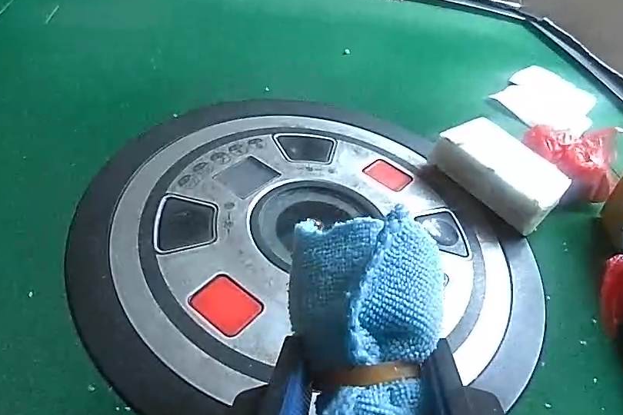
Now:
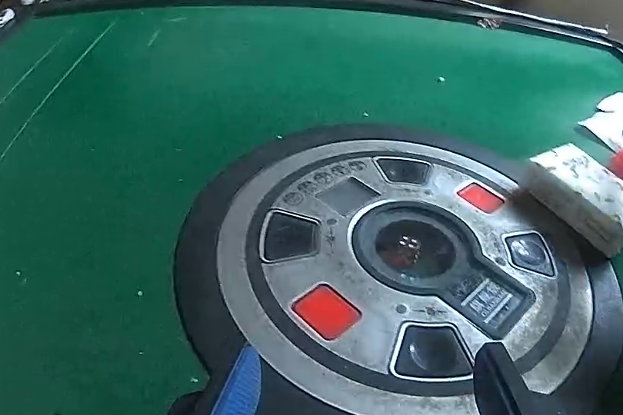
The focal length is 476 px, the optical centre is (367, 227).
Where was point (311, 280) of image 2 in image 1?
[209, 271]
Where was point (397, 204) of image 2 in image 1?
[298, 184]
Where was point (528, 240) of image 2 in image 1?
[439, 219]
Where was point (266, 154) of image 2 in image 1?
[161, 135]
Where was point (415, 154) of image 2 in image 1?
[319, 130]
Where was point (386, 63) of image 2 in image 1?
[290, 35]
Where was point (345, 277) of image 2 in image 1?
[245, 266]
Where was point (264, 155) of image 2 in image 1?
[160, 136]
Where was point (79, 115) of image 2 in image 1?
out of view
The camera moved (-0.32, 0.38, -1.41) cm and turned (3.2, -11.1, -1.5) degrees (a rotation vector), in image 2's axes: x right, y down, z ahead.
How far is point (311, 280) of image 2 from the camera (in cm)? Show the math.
Same point in image 1: (209, 271)
Lens distortion: small
With the camera's turn undone = (209, 271) rotated by (-3.2, 11.1, 1.5) degrees = (304, 293)
Parallax in y = 293 - 280 = 13 px
Pixels from centre = 293 - 227 = 66 px
Depth = (focal length * move down - pixels from centre * move ahead) / parallax = (476 * 0.38 - 66 * (-1.41)) / 13 = (180.88 - (-93.06)) / 13 = 273.94 / 13 = 21.1 cm
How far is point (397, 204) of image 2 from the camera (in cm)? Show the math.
Same point in image 1: (298, 184)
Lens distortion: small
With the camera's turn undone = (298, 184) rotated by (-3.2, 11.1, 1.5) degrees = (392, 210)
Parallax in y = 210 - 204 = 6 px, too small to triangulate
Estimated depth ≈ 24.8 cm
